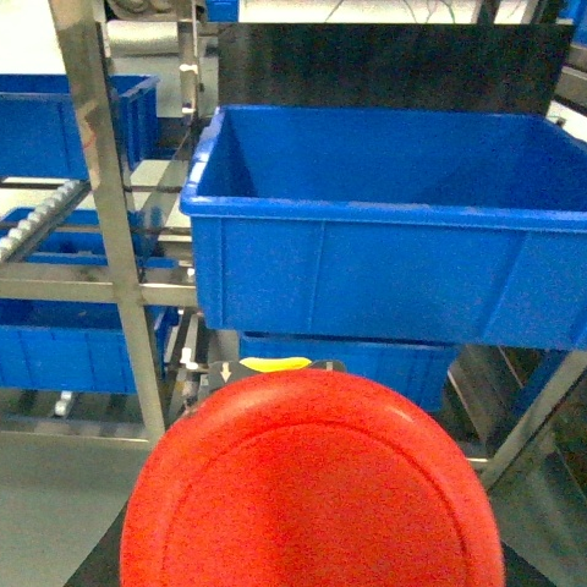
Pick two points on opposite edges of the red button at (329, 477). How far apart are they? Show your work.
Real span: about 5.0 cm
Edge pixels: (138, 477), (477, 477)
Span in the image = 477 - 138 = 339 px
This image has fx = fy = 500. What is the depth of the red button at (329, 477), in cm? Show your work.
Distance = focal length * real span / span in the image = 500 * 5.0 / 339 = 7.4 cm
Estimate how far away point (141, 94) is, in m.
1.016
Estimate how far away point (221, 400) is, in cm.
7.6
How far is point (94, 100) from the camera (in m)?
0.519
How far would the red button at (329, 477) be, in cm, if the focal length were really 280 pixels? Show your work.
Distance = focal length * real span / span in the image = 280 * 5.0 / 339 = 4.1 cm
